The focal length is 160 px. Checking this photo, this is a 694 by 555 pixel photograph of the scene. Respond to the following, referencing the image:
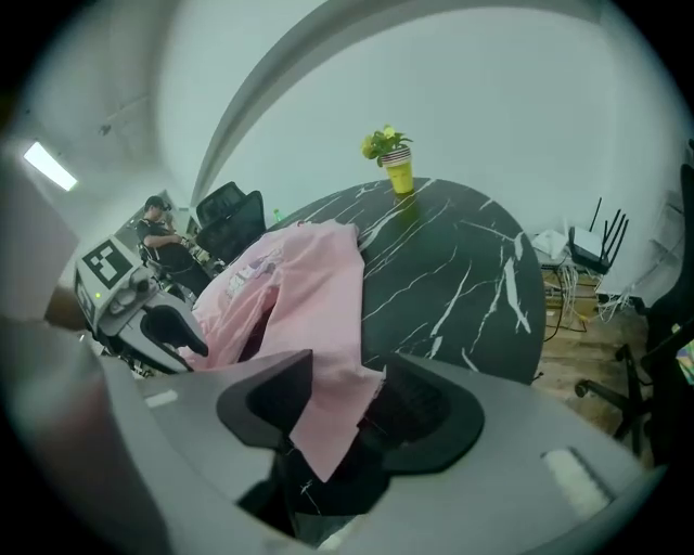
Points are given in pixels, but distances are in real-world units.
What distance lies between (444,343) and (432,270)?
89mm

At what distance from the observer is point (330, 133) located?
0.69 meters

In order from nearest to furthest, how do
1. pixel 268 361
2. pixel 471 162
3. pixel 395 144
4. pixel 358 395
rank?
pixel 268 361
pixel 358 395
pixel 395 144
pixel 471 162

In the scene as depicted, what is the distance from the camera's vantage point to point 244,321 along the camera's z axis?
0.711 ft

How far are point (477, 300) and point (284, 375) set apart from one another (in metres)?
0.17

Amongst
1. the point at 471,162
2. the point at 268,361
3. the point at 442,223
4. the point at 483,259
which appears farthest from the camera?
the point at 471,162

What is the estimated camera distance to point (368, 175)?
2.561 ft

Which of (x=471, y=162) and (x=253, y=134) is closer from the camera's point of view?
(x=471, y=162)

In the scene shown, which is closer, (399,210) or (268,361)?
(268,361)

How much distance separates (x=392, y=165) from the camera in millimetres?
331

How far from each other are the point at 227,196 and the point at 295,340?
1050 millimetres

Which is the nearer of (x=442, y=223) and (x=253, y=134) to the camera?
(x=442, y=223)

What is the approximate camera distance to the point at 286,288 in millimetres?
211

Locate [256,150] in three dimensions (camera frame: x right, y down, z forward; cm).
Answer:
(-71.5, -92.4, 94.8)

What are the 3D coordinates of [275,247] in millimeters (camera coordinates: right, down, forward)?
(-206, -70, 417)

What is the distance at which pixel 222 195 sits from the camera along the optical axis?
0.75m

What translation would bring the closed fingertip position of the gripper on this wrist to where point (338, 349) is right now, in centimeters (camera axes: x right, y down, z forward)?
(-0.5, 2.1, 4.2)

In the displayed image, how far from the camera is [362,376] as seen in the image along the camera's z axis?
0.12 m

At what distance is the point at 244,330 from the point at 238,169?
5.585 feet

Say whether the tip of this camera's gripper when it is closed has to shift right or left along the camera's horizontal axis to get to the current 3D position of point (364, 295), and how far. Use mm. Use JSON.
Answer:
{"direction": "right", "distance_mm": 23}

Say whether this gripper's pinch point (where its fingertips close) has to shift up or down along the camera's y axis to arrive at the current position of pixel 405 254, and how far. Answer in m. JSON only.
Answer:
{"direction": "up", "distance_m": 0.080}

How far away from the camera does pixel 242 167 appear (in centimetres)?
114.5

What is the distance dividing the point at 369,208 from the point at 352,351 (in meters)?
0.34

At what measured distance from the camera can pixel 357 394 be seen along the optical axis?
11.6cm

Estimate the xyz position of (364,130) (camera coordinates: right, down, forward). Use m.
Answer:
(0.061, -0.663, 0.614)

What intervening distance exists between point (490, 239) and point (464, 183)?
62.4 centimetres

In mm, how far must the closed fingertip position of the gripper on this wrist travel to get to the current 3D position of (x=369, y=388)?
49
